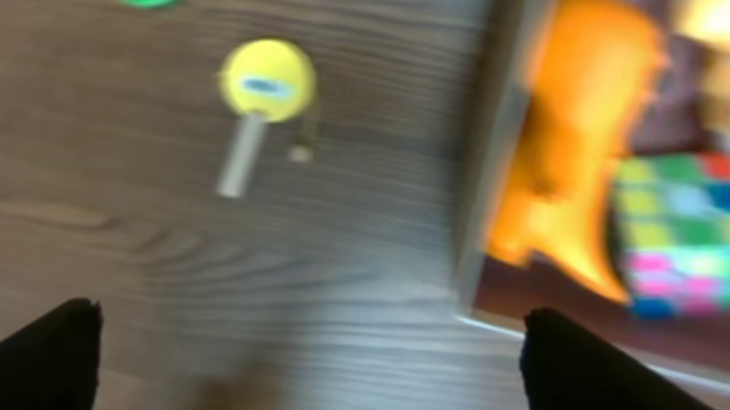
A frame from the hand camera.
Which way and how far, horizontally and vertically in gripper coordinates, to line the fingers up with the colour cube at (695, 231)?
Move 17.6 centimeters to the right and 8.0 centimeters down.

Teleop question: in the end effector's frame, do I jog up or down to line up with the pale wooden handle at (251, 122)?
Move down.

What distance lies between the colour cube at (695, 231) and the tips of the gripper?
approx 23.6 centimeters

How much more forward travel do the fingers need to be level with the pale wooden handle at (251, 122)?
Roughly 22.8 centimeters ahead of the tips.

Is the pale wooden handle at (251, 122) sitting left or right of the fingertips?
The answer is left.

